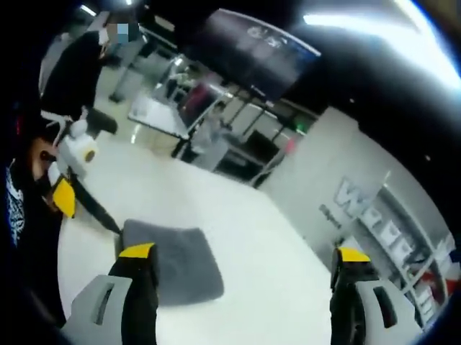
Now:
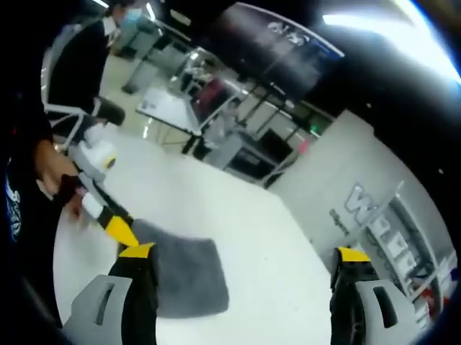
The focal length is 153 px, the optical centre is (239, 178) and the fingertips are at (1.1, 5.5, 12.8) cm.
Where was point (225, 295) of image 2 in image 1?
[219, 281]
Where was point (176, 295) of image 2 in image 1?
[173, 282]
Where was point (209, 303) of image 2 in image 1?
[205, 290]
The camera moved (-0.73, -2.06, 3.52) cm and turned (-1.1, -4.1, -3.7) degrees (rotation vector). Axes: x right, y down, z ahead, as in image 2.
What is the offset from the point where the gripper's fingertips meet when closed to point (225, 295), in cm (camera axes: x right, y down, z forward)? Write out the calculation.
Same point in image 1: (219, 281)
Lens distortion: too large to triangulate
Depth by eye ~ 23.5 cm
Right of the camera ~ -2.9 cm
Down from the camera ~ 23.1 cm
Offset = (right, down, depth) - fingertips = (-2.9, 23.1, 23.5) - (1.1, 5.5, 12.8) = (-4.0, 17.6, 10.7) cm
If I closed now, would that point be between the fingertips? no
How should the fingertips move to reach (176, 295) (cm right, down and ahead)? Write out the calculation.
Same point in image 1: (173, 282)
Lens distortion: too large to triangulate
Depth by eye ~ 18.7 cm
Right of the camera ~ -10.7 cm
Down from the camera ~ 19.8 cm
Offset = (right, down, depth) - fingertips = (-10.7, 19.8, 18.7) - (1.1, 5.5, 12.8) = (-11.8, 14.3, 5.9) cm
If I closed now, would that point be between the fingertips? no
